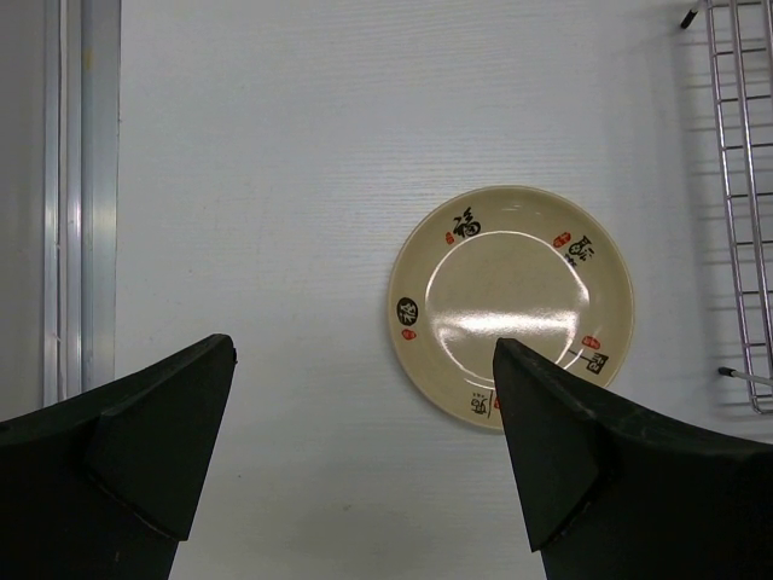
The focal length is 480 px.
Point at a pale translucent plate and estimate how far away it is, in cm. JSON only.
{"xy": [509, 260], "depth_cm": 30.5}
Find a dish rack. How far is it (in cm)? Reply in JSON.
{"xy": [739, 24], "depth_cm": 29.4}
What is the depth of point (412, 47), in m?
0.324
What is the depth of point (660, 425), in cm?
7.9
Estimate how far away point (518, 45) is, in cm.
32.1
